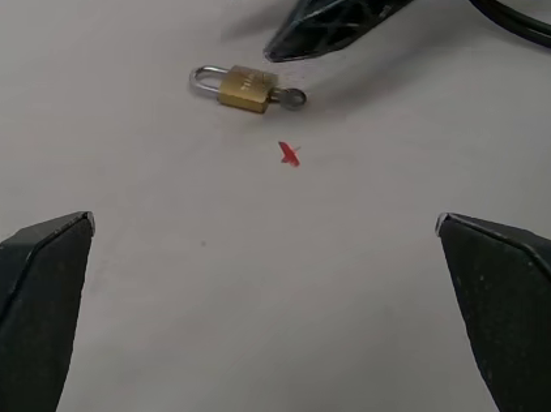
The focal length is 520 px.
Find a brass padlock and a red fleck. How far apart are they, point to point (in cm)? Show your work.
Brass padlock: pixel (244, 89), depth ≈ 23.9 cm
Red fleck: pixel (291, 158), depth ≈ 22.8 cm
Offset in the image plane ≈ 3.9 cm
Depth offset = 23.9 − 22.8 = 1.1 cm
Distance = √(offset in the image plane² + depth offset²) = √(3.9² + 1.1²) = 4.1 cm
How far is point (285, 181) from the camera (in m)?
0.22
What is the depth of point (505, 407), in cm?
8.1
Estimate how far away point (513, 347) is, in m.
0.08
